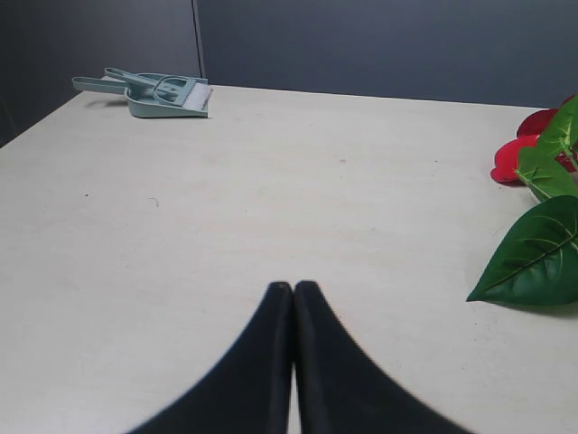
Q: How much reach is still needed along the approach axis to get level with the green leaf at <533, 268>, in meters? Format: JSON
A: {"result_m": 0.190}
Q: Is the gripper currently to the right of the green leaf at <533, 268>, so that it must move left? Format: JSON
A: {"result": false}
